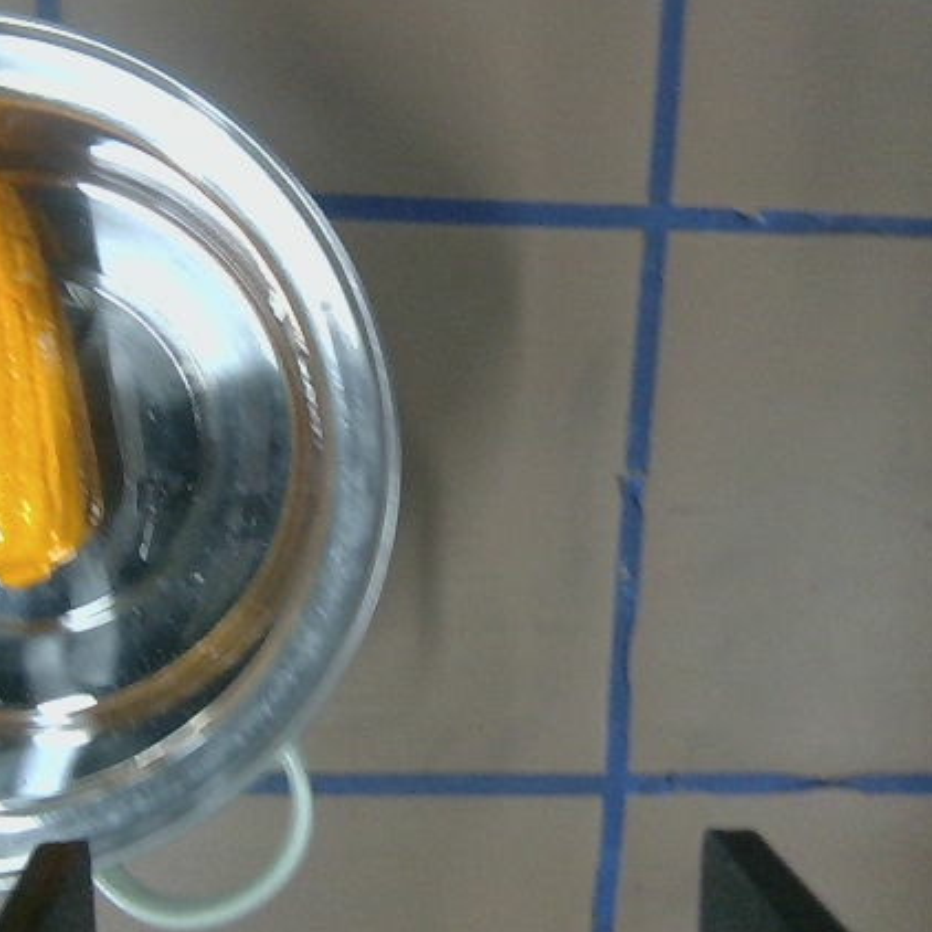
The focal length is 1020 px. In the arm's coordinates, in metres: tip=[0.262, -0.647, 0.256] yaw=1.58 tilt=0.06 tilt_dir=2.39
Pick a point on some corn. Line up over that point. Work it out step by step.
Corn: pixel (16, 473)
Where the gripper would land: (339, 681)
Error right in the picture ≈ -0.096 m
Error up in the picture ≈ 0.058 m
Picture right, in the arm's axes = (cos(yaw), sin(yaw)) = (cos(1.58), sin(1.58)) = (-0.009, 1.000)
Picture up, in the arm's axes = (-sin(yaw), cos(yaw)) = (-1.000, -0.009)
Move = error right × picture right + error up × picture up = -0.096 × (-0.009, 1.000) + 0.058 × (-1.000, -0.009) = (-0.057, -0.097) m
New position = tip + move = (0.262, -0.647) + (-0.057, -0.097) = (0.205, -0.744) m
Length of the move = √((-0.057)² + (-0.097)²) = 0.113 m
Lined up to begin with (within 0.02 m)? 0.113 ≥ 0.02, so no
